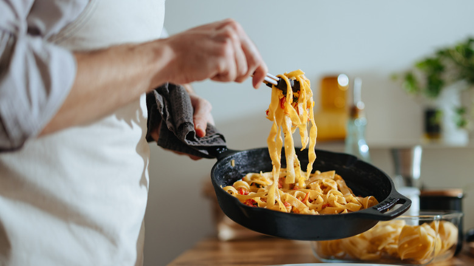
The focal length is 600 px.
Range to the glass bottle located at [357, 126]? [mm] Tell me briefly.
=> Somewhere near 1526mm.
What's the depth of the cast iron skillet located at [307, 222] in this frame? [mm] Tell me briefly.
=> 837mm, roughly.
